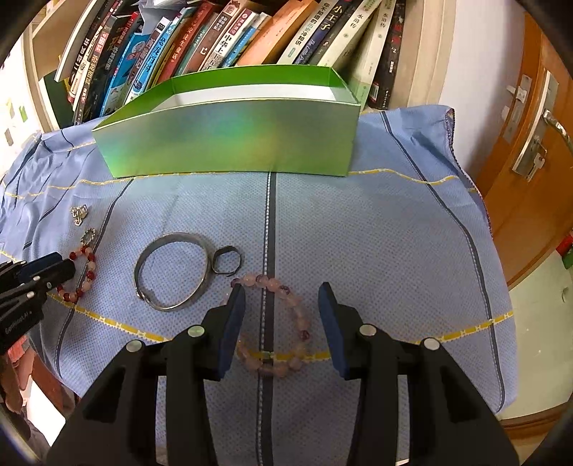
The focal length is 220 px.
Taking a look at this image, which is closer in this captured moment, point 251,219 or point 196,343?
point 196,343

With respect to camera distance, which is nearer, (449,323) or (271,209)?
(449,323)

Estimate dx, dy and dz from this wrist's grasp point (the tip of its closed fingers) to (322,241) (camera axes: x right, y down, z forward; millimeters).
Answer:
(26, -31, 24)

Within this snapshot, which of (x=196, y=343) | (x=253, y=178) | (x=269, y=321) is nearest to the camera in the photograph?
(x=196, y=343)

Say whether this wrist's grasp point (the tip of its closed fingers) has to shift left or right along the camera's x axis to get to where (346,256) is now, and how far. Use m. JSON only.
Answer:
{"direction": "right", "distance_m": 0.042}

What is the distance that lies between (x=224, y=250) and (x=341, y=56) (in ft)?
1.085

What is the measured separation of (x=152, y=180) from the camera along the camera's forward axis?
0.203 meters

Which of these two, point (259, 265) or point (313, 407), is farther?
point (259, 265)

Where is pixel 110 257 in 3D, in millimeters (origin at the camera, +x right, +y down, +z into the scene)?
(-147, 20, 144)

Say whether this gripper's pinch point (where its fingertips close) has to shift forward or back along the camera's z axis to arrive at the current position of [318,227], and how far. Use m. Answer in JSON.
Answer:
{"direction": "forward", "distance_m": 0.032}

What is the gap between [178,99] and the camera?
0.310 meters

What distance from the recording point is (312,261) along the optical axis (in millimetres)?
144

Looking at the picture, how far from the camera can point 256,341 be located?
112 millimetres

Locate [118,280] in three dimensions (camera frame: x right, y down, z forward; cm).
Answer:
(-12.6, 3.6, 13.1)

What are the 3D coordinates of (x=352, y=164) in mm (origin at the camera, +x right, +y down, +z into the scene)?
(71, -71, 211)

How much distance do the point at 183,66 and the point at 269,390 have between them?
444mm

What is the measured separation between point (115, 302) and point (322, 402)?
150mm

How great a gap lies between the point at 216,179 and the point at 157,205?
2.44 inches

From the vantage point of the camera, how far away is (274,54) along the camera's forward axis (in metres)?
0.265

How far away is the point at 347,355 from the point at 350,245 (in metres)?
0.092

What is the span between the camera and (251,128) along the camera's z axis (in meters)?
0.164

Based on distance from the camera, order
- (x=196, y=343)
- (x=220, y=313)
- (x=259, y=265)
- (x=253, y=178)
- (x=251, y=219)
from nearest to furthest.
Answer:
(x=196, y=343)
(x=220, y=313)
(x=259, y=265)
(x=251, y=219)
(x=253, y=178)

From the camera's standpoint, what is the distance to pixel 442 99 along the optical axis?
20.3 cm

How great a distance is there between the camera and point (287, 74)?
0.917 ft

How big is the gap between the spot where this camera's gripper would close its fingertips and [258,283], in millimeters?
18

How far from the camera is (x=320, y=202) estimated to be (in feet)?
0.581

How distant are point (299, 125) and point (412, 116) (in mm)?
201
